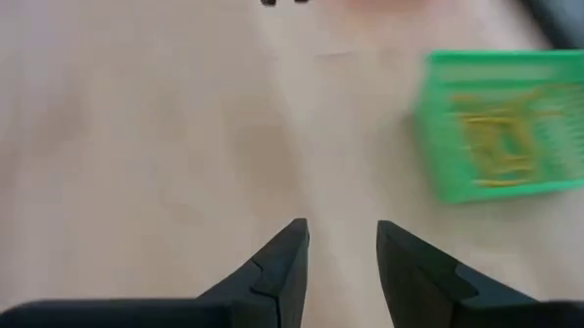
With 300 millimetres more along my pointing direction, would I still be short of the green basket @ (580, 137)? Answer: Nope.
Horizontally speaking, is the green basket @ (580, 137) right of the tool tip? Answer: Yep.
